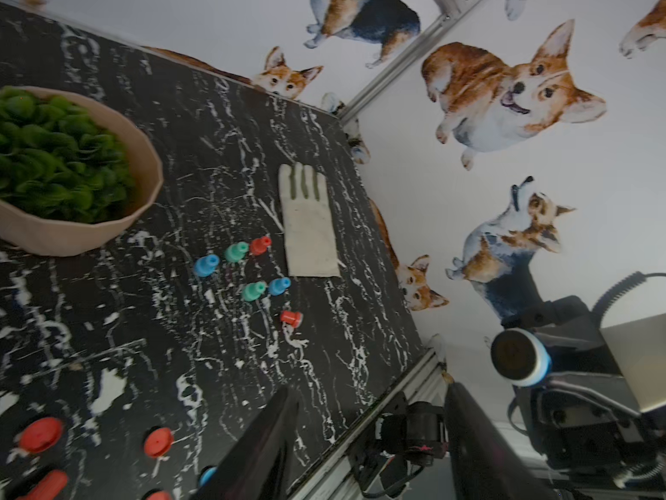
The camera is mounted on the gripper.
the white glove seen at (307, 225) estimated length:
244mm
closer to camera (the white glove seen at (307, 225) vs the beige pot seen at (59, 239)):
the beige pot
